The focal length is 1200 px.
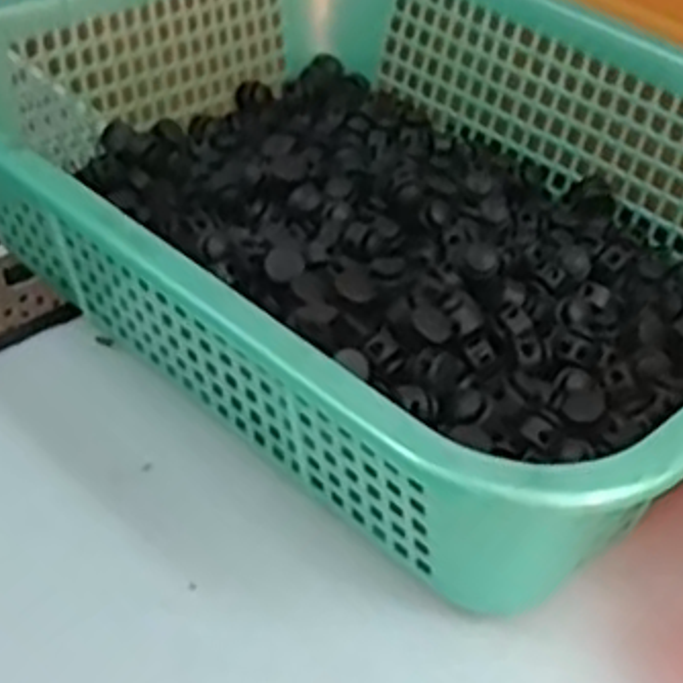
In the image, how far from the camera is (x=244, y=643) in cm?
42.4

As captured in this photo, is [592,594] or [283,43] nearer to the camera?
[592,594]

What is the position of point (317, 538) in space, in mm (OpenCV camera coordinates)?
(-9, 76, 466)

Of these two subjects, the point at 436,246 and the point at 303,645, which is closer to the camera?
the point at 303,645

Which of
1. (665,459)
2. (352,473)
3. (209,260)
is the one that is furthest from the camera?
(209,260)

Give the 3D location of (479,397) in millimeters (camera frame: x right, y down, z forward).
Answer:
(51, 21, 444)

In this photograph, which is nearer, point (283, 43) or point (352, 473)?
point (352, 473)

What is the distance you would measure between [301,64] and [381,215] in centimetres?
16.9

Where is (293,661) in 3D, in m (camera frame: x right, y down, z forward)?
(-0.017, 0.112, 0.421)

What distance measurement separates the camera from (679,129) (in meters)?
0.57

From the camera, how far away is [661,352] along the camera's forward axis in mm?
498

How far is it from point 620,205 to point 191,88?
0.774 feet

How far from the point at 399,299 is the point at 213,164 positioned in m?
0.17

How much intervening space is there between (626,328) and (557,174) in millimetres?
144

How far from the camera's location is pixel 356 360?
452 mm

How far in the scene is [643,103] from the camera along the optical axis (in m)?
0.58

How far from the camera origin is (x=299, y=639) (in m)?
0.43

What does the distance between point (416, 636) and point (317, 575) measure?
4.6 centimetres

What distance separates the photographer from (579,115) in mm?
612

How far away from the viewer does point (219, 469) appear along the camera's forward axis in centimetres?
48.7

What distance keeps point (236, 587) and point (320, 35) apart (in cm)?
36.1

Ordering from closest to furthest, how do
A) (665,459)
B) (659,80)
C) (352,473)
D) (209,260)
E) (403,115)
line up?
(665,459), (352,473), (209,260), (659,80), (403,115)

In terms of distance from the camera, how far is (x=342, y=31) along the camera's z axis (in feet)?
2.25
